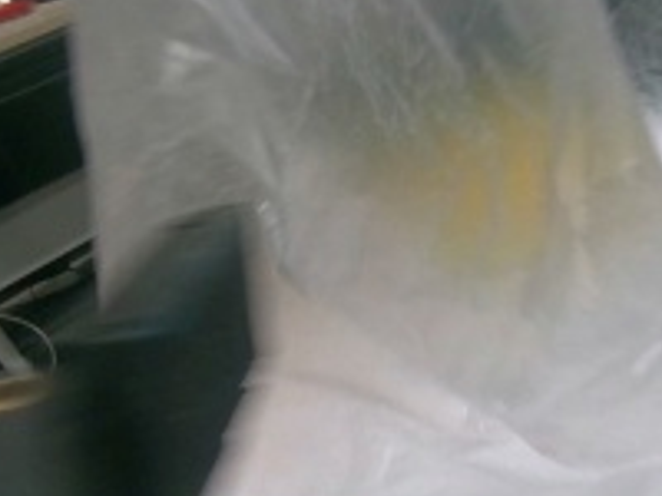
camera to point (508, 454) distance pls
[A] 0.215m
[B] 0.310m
[B]

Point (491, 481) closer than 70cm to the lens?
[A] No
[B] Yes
[B]

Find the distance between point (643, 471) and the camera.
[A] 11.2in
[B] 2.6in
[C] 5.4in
[A]

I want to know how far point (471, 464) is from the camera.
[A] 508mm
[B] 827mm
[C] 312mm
[C]

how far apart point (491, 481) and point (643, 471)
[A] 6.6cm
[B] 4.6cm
[A]

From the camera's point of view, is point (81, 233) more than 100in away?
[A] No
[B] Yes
[A]

